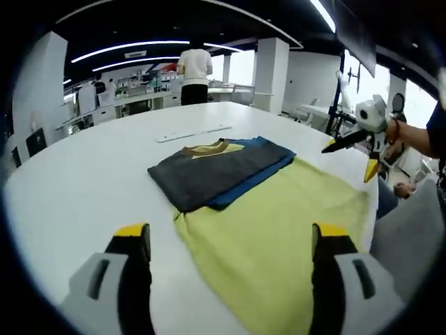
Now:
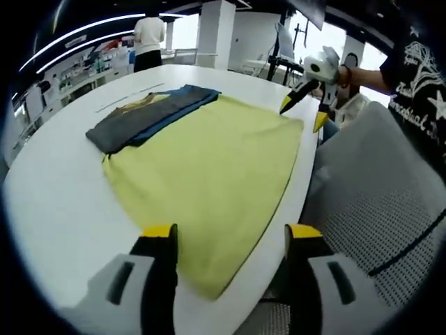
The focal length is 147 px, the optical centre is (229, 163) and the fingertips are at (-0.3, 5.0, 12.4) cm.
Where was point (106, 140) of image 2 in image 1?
[179, 192]
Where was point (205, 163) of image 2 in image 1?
[290, 243]
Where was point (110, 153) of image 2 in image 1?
[185, 212]
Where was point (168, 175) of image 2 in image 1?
[256, 253]
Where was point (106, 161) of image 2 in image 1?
[182, 221]
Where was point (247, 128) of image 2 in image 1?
[324, 203]
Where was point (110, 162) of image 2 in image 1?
[187, 224]
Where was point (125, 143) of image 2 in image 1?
[203, 203]
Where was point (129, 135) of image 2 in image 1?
[207, 195]
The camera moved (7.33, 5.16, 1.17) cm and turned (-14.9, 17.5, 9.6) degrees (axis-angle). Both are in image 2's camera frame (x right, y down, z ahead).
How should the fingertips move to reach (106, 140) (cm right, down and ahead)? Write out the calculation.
Same point in image 1: (179, 192)
Lens distortion: too large to triangulate
Depth by eye ~ 20.2 cm
Right of the camera ~ -23.0 cm
Down from the camera ~ -4.3 cm
Offset = (right, down, depth) - fingertips = (-23.0, -4.3, 20.2) - (-0.3, 5.0, 12.4) = (-22.7, -9.3, 7.8) cm
Between the fingers? no
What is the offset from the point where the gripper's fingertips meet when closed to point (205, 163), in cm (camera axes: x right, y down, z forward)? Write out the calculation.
Same point in image 1: (290, 243)
Lens distortion: too large to triangulate
Depth by eye ~ 19.8 cm
Right of the camera = (x - centre x) * depth / focal length = (205 - 229) * 19.8 / 147 = -3.2 cm
Down from the camera = (y - centre y) * depth / focal length = (163 - 163) * 19.8 / 147 = 0.0 cm
Offset = (right, down, depth) - fingertips = (-3.2, 0.0, 19.8) - (-0.3, 5.0, 12.4) = (-2.9, -5.0, 7.4) cm
Between the fingers? no
